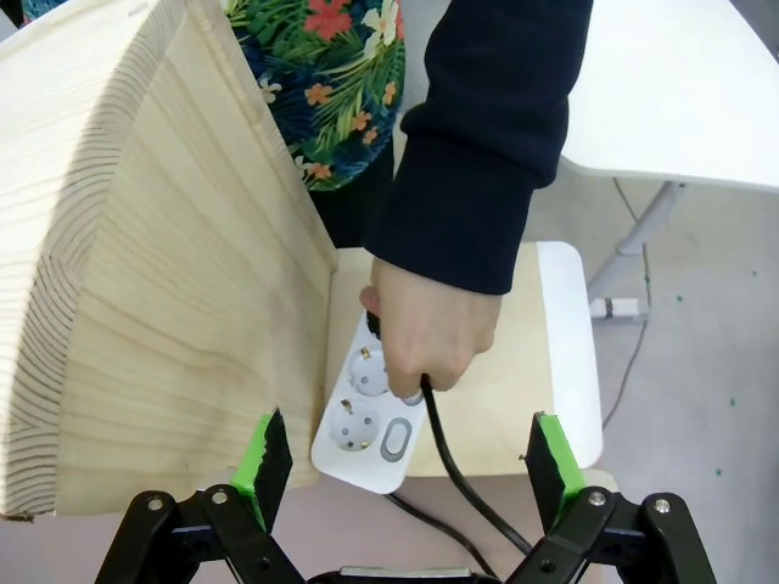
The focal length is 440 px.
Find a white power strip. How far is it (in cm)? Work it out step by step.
Position in the image: (369, 431)
Edge pixels: (332, 390), (421, 424)
Apparent size = √((421 − 332)² + (424 − 390)²) = 95 px
Actual size ≈ 7.1 cm
Depth = focal length × actual size / apparent size = 440 × 7.1 / 95 = 32.9 cm
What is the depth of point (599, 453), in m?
0.310
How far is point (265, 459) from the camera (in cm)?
11.2
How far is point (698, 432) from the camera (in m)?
1.111
